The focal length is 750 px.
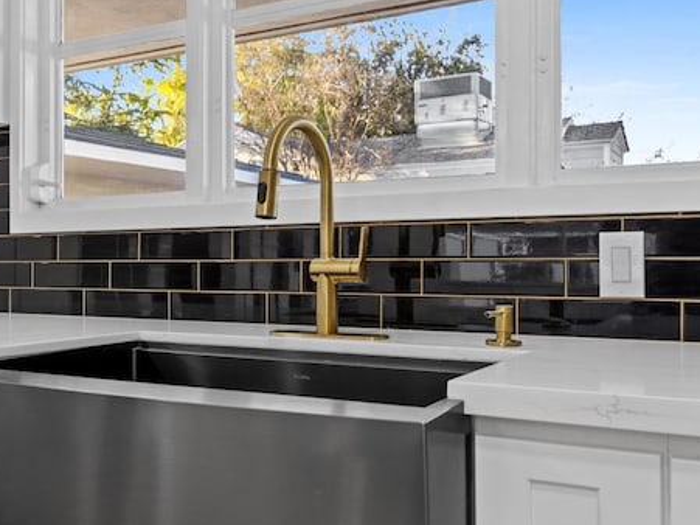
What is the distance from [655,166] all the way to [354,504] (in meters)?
1.01

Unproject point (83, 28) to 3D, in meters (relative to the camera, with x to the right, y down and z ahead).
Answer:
(-0.78, -0.68, 2.15)

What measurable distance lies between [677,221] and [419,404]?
578 millimetres

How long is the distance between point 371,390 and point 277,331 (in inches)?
13.1

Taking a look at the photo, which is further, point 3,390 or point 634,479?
point 3,390

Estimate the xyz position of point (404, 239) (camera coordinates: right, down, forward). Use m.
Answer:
(0.12, -0.05, 1.63)

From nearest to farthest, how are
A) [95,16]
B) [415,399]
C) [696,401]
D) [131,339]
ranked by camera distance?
1. [696,401]
2. [415,399]
3. [131,339]
4. [95,16]

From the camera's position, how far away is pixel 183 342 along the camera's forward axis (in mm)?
1500

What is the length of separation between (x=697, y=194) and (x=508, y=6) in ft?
1.78

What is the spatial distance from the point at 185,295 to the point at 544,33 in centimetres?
103

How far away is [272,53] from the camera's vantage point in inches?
74.2

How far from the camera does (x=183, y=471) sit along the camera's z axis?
0.83m

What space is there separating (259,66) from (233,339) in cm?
79

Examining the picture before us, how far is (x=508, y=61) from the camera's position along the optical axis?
61.9 inches

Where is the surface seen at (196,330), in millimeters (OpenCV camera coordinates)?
(-334, 147, 1618)

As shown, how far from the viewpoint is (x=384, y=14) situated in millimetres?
1754

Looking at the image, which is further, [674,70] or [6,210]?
[6,210]

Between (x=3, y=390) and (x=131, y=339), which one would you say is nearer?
(x=3, y=390)

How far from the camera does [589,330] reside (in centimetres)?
145

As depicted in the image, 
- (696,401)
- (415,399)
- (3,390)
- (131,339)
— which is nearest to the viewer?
(696,401)

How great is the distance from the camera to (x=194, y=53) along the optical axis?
6.32 ft

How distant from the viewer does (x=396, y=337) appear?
146cm

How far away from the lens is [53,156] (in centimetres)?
215
